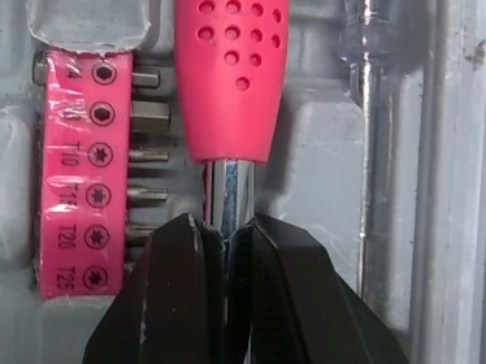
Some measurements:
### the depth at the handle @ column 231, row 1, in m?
Approx. 0.093 meters

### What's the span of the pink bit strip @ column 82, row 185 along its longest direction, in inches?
Approx. 1.8 inches

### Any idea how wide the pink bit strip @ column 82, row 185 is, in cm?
Approx. 1.6 centimeters

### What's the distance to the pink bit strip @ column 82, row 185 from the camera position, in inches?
Approx. 3.7 inches

